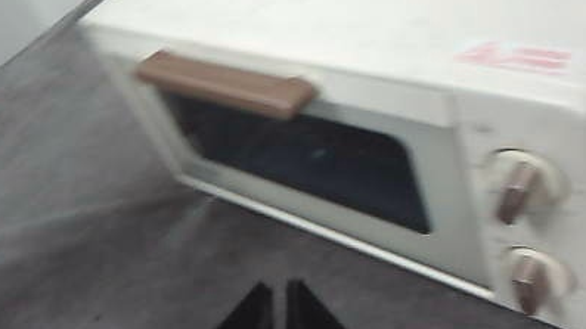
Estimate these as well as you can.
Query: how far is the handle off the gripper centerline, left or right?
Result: Left: 0.004 m
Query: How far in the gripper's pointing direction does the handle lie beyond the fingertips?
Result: Approx. 0.252 m
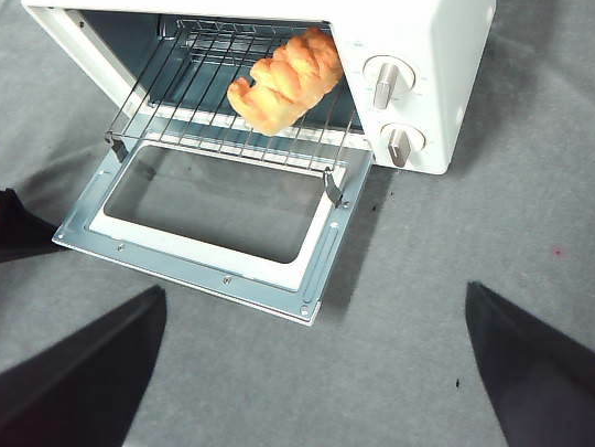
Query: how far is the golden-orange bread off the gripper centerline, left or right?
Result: Left: 0.019 m
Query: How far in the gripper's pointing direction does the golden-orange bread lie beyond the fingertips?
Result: Approx. 0.304 m
